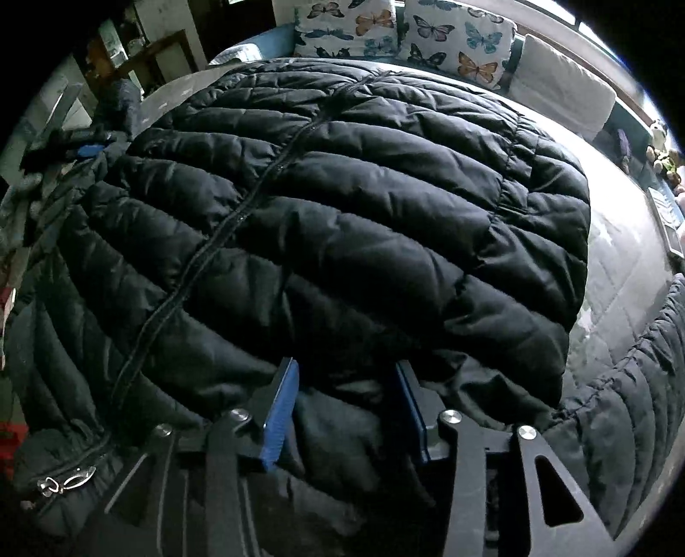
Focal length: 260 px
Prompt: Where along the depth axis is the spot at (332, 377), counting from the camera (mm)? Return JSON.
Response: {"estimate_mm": 113}

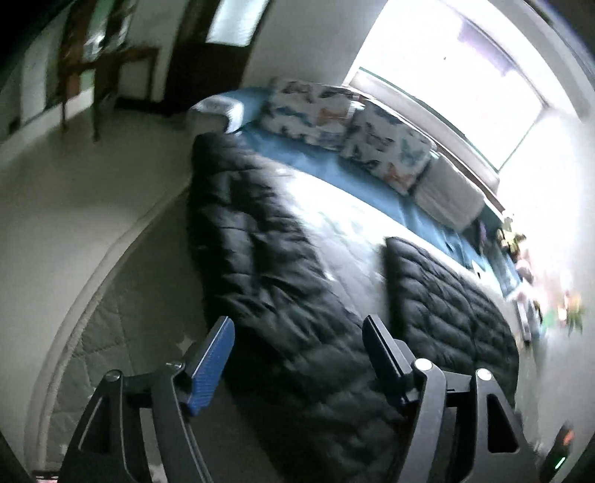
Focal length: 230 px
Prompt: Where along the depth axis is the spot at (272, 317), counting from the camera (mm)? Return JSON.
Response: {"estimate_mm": 204}

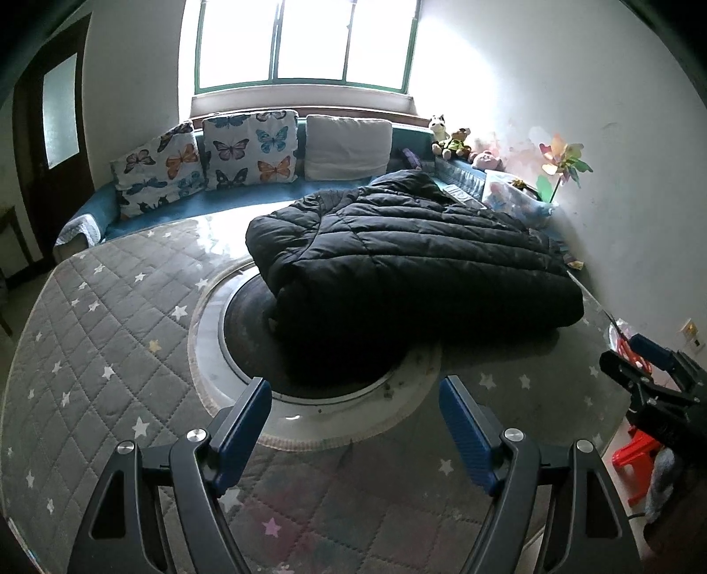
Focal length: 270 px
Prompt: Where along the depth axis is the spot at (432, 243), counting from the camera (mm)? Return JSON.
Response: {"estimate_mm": 375}

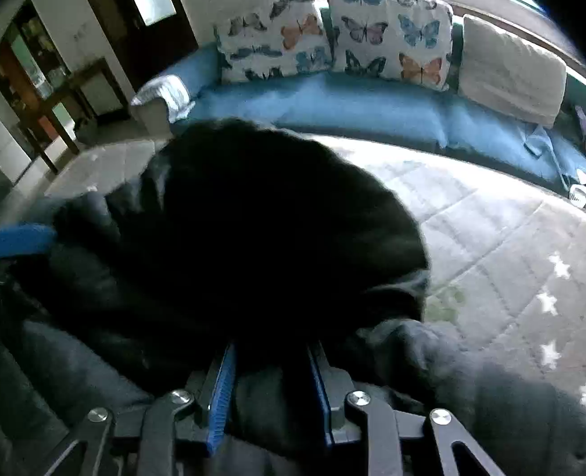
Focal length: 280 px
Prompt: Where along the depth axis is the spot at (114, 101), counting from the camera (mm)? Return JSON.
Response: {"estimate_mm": 1718}

